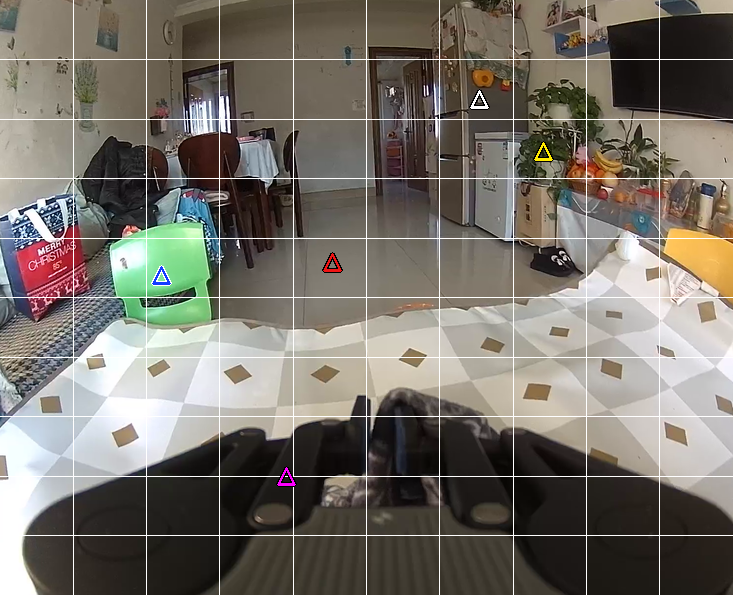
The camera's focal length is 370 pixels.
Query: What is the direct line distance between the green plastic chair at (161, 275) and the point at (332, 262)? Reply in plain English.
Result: Straight-line distance, the green plastic chair at (161, 275) to the point at (332, 262): 137.4 cm.
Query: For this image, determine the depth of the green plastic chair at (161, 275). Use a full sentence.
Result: The distance from the camera to the green plastic chair at (161, 275) is 82.9 cm.
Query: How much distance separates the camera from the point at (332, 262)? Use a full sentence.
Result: The camera's distance to the point at (332, 262) comes out to 215.7 cm.
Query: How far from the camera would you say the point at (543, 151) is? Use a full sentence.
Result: The point at (543, 151) appears at a camera distance of 182.1 cm.
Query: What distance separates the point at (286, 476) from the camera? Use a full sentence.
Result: In camera coordinates, the point at (286, 476) has a depth of 7.2 cm.
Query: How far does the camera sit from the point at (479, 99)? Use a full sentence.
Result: The distance from the camera to the point at (479, 99) is 237.3 cm.
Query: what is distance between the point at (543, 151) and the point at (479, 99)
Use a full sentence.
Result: Taking depth into account, the point at (543, 151) and the point at (479, 99) are 86.5 cm apart.
